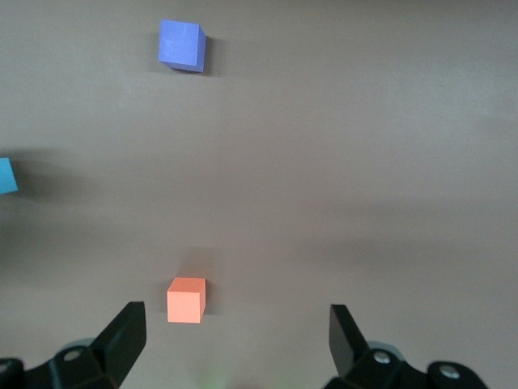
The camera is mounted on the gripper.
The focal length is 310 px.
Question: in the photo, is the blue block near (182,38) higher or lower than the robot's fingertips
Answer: Higher.

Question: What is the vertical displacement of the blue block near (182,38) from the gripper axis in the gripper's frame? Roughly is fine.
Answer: 10 in up.

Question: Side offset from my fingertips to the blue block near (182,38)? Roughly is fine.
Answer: 4 in left.

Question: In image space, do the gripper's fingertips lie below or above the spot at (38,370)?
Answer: Above.

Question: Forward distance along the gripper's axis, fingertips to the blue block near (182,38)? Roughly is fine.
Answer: Approximately 14 in.

